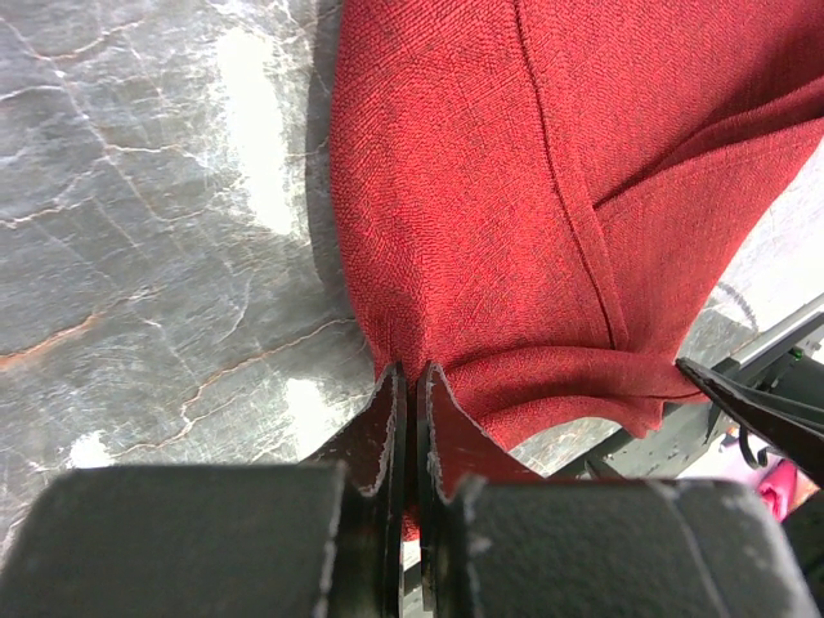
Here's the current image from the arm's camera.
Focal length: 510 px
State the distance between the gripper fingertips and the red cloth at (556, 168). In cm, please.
8.4
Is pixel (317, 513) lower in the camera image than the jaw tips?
yes
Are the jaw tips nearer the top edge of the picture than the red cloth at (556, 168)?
no
